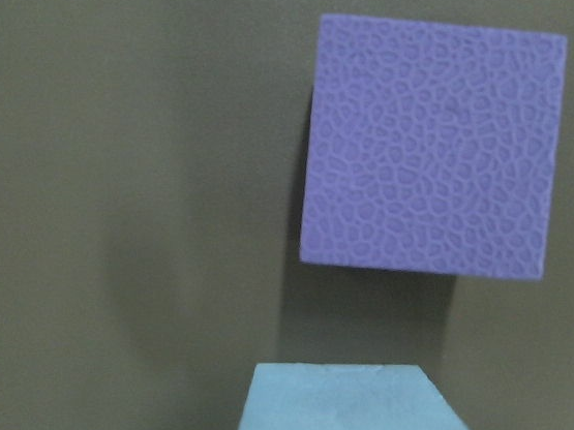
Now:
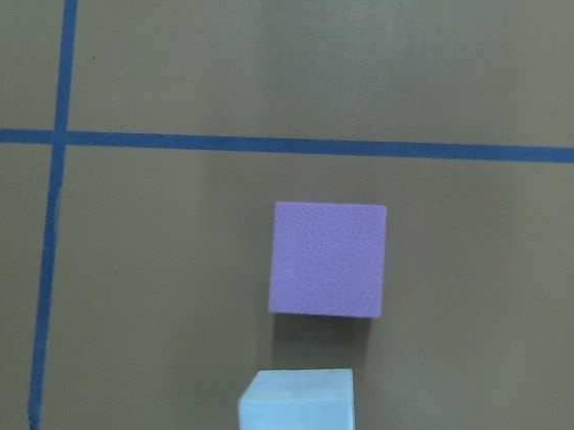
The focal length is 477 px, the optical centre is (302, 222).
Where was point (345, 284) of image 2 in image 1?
[471, 207]
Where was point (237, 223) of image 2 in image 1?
[220, 99]
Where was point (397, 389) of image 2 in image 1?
[490, 394]
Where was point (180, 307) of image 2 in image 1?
[112, 250]
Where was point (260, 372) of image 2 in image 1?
[258, 367]
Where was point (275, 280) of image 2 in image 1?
[316, 194]
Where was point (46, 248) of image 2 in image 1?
out of view
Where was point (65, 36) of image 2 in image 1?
out of view
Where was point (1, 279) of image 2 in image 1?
out of view
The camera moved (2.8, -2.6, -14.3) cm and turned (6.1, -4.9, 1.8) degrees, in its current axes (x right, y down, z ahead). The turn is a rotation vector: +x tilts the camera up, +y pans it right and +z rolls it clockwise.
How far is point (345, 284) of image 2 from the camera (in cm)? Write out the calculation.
In image 1: (471, 207)
Lens distortion: small
Without the rotation = (471, 207) rotated by (-6.1, 4.9, -1.8) degrees = (519, 252)
Shift in x = 519 − 345 = 174 px
Pixels from centre = 519 − 302 = 217 px
Depth = (focal length × move right − pixels from centre × move ahead) / shift = (477 × 2.8 − 217 × (-14.3)) / 174 = (1335.6 − (-3103.1)) / 174 = 4438.7 / 174 = 25.5 cm
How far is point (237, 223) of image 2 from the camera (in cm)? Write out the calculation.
In image 1: (220, 99)
Lens distortion: small
Without the rotation = (220, 99) rotated by (-6.1, 4.9, -1.8) degrees = (260, 155)
Shift in y = 155 − 223 = -68 px
Pixels from centre = 155 − 222 = -67 px
Depth = (focal length × move down − pixels from centre × move ahead) / shift = (477 × (-2.6) − (-67) × (-14.3)) / (-68) = (-1240.2 − 958.1) / (-68) = -2198.3 / (-68) = 32.3 cm
